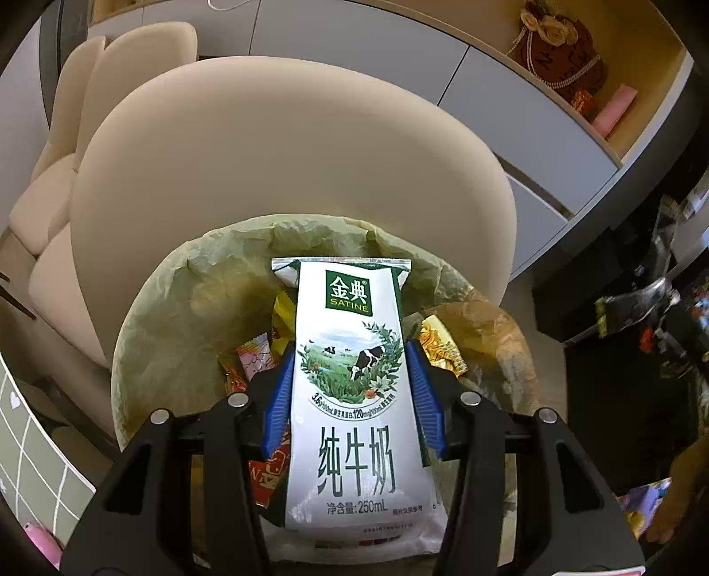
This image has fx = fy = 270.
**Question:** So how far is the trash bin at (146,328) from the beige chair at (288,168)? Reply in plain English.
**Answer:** A string stretched from the trash bin at (146,328) to the beige chair at (288,168) would measure 11.9 cm.

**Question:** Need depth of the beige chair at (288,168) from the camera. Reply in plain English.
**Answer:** The camera sees the beige chair at (288,168) at a depth of 15.2 cm.

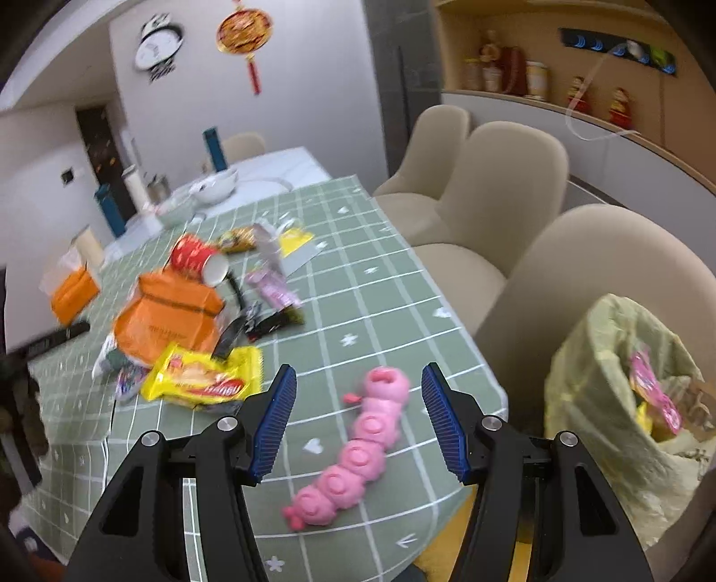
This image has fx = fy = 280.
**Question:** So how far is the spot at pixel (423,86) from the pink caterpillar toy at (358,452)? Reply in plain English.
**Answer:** A string stretched from the spot at pixel (423,86) to the pink caterpillar toy at (358,452) would measure 158.3 cm.

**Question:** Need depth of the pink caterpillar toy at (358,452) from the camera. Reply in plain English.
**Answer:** The camera sees the pink caterpillar toy at (358,452) at a depth of 17.0 cm.

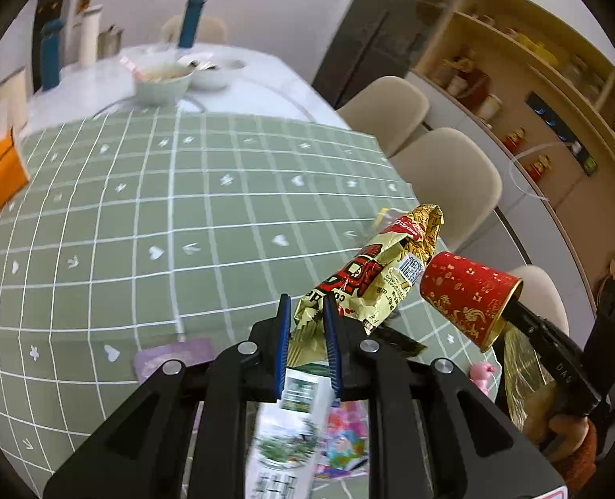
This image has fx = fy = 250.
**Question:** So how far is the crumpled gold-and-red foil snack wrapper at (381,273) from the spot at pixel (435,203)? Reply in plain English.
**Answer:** A string stretched from the crumpled gold-and-red foil snack wrapper at (381,273) to the spot at pixel (435,203) would measure 83.0 cm.

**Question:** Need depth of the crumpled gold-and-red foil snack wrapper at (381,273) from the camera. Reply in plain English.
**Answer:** The camera sees the crumpled gold-and-red foil snack wrapper at (381,273) at a depth of 13.2 cm.

